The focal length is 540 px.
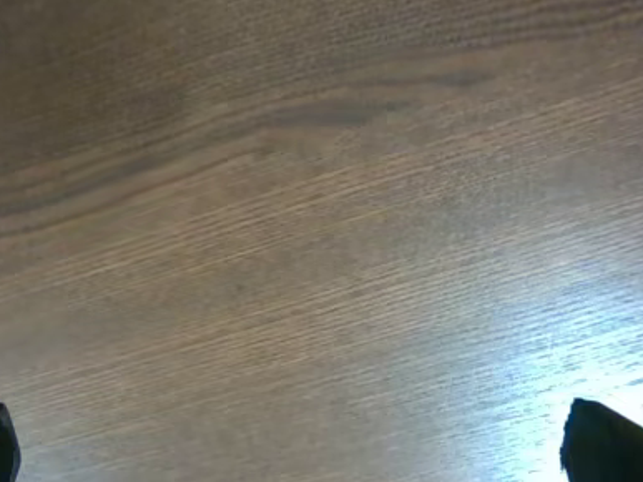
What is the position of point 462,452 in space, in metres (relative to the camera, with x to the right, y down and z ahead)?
(0.065, 0.099, 0.257)

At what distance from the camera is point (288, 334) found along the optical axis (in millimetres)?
248

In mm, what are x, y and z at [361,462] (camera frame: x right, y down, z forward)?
(18, 104, 256)

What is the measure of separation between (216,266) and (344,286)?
59 mm

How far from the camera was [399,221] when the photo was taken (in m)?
0.245

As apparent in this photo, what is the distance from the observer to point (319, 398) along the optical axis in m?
0.252

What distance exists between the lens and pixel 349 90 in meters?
0.238

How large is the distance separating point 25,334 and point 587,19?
0.948 feet

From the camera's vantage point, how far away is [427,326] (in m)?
0.250

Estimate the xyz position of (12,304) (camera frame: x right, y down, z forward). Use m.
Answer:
(-0.146, 0.030, 0.243)

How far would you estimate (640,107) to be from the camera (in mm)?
243

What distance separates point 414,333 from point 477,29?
0.446 ft

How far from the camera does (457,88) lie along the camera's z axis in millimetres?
239

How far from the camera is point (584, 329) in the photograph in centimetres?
25.3

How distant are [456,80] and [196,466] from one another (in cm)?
21.4

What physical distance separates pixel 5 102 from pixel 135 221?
0.080m

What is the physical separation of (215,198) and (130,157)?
0.140 feet

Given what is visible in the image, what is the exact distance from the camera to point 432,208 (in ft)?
0.802

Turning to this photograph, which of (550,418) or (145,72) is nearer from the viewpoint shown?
(145,72)

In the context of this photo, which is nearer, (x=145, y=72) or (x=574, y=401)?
(x=145, y=72)
